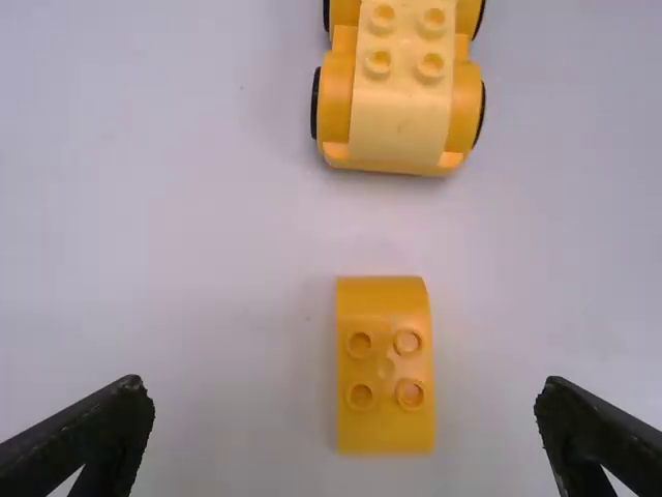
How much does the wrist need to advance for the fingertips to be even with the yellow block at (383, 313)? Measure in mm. Approximately 40 millimeters.
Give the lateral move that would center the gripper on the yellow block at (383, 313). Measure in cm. Right: 1.4 centimeters.
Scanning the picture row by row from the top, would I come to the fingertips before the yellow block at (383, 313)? No.
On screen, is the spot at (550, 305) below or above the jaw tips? Above.
